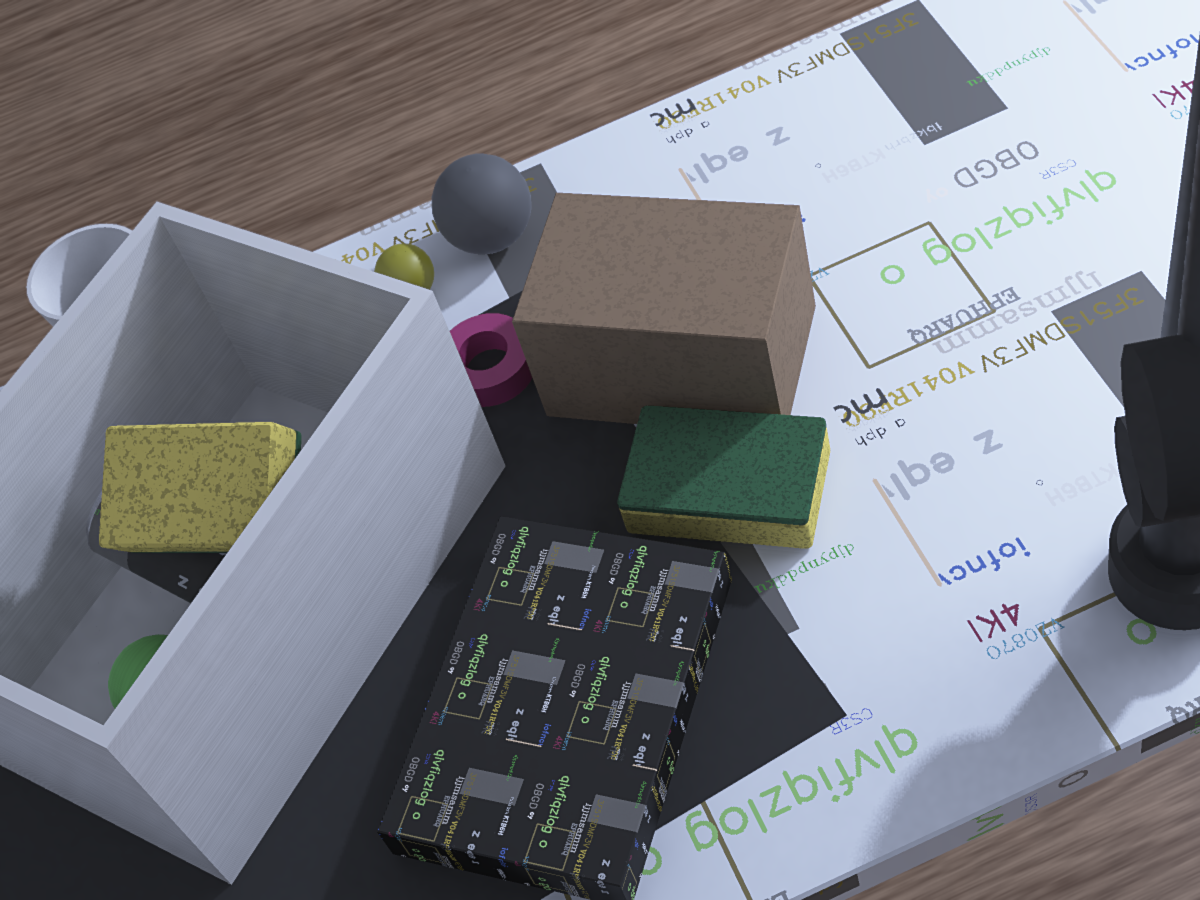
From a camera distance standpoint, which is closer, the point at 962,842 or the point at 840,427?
the point at 962,842

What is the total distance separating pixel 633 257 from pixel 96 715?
0.42 meters

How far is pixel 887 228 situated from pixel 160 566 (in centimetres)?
50.5

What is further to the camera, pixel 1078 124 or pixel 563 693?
pixel 1078 124

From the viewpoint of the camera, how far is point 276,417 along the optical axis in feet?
3.96

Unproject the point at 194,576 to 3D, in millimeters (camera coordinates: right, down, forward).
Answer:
(-228, 71, 1046)

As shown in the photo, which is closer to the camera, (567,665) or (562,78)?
(567,665)

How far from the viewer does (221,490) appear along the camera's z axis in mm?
1006

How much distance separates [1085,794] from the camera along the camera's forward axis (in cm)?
166.6

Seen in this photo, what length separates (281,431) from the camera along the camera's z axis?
1011 millimetres

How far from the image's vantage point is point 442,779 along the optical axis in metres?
1.00

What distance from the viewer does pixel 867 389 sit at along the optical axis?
1134mm

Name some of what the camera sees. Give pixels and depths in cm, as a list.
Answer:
- box [666, 306]: 107.6 cm

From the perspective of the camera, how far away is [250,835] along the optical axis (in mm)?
1026

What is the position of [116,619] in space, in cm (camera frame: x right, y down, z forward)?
(-29.6, 10.4, 114.0)

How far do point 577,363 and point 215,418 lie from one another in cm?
25.2

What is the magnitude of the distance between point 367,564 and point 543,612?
0.336ft

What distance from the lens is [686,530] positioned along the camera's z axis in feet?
3.57
